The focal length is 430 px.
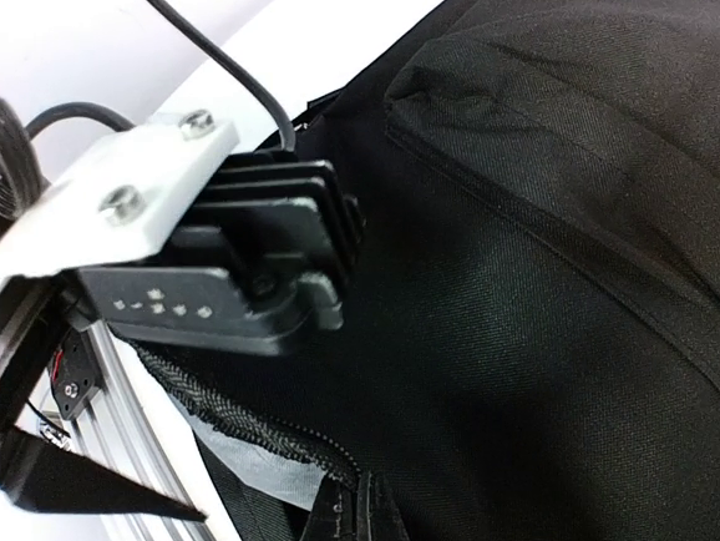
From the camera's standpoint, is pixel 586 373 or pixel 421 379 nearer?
pixel 586 373

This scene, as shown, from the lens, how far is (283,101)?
1.240 ft

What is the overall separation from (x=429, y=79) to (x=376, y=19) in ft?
0.868

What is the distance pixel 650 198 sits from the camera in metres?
0.127

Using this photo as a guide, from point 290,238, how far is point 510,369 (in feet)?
0.328

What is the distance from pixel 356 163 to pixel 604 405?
5.49 inches

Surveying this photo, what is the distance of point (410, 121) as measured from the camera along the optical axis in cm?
17.5

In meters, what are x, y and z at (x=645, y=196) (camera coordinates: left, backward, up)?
(-0.101, -0.128, 0.026)

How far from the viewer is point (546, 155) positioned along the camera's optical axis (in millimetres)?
145

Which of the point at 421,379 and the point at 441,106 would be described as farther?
the point at 441,106

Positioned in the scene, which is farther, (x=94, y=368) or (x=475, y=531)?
(x=94, y=368)

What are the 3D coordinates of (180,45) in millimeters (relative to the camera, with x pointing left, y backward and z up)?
(218, -441, 272)

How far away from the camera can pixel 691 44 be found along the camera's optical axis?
12.7 cm

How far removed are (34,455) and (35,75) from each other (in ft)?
1.523

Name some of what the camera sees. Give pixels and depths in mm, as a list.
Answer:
- toothed zipper (217, 411): 93 mm

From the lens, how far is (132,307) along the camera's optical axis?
0.230ft

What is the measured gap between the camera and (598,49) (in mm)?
143

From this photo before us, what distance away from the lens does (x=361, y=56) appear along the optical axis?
364 mm
